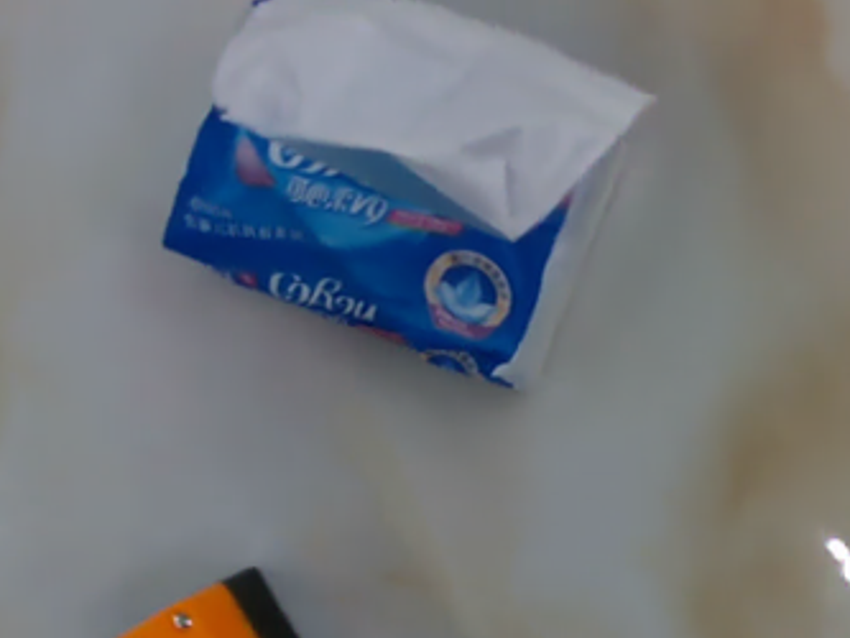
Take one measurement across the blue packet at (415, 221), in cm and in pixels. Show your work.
Real size ≈ 13.4 cm
Endpoints: (195, 148), (573, 274)
Size in pixels = √((573 - 195)² + (274 - 148)²) = 398 px
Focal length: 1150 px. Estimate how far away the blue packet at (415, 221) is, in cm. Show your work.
Distance = focal length × real size / size in pixels = 1150 × 13.4 / 398 = 38.7 cm
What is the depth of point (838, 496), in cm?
40.8
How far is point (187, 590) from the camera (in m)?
0.464
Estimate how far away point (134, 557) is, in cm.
46.7
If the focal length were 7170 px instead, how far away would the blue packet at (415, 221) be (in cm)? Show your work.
Distance = focal length × real size / size in pixels = 7170 × 13.4 / 398 = 241.4 cm
